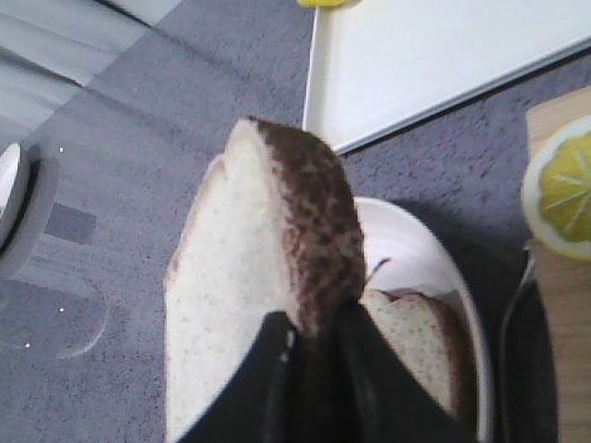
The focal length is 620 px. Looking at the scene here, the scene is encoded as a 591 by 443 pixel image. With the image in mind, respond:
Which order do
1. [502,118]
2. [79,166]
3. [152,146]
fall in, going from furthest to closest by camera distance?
[79,166], [152,146], [502,118]

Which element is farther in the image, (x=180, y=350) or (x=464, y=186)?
(x=464, y=186)

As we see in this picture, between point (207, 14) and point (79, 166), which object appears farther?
point (79, 166)

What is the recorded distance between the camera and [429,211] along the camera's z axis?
1.030ft

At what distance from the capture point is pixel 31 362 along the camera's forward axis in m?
0.694

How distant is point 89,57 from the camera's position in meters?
0.859

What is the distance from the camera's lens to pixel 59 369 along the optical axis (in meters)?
0.624

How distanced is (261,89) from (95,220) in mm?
296

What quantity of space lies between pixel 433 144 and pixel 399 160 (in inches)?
0.94

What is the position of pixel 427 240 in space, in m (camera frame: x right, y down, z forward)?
(0.058, 0.008, 0.271)

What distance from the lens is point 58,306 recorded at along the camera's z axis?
69.2 cm

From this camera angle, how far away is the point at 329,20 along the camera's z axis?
0.445 m

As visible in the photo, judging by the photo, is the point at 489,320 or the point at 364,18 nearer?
the point at 489,320

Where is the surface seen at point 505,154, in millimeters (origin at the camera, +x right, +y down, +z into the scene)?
(99, -31, 289)

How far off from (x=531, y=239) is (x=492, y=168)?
0.058m

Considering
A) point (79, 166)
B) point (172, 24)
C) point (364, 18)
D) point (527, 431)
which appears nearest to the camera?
point (527, 431)

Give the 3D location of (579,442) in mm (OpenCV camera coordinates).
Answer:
(93, 73, 208)

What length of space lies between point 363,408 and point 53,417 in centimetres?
58.4

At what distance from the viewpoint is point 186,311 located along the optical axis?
0.188 meters

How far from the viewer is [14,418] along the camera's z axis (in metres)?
0.673

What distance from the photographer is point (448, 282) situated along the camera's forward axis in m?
0.265

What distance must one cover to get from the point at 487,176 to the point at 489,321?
70 mm

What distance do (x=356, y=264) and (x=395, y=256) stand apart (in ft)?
0.657
